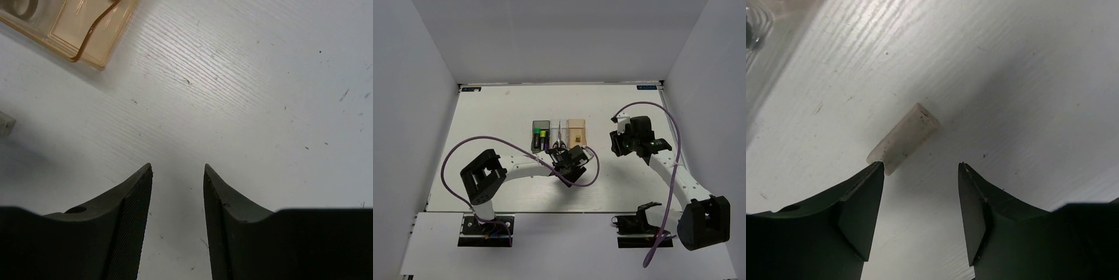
**whats closer to the camera point (1023, 96) or point (994, 240)**
point (994, 240)

**whats closer to the camera point (828, 266) or the pale grey eraser block at pixel (902, 138)**
point (828, 266)

**whats closer to the camera point (943, 122) or point (960, 47)**
point (960, 47)

**Please report the distance between the lens and point (917, 84). Give it in meters. No need to be exact. Number only.**
0.14

**Does point (826, 74) sit beyond the 0.2 m mark from the camera? Write 1 for yes and 0 for no.**
0

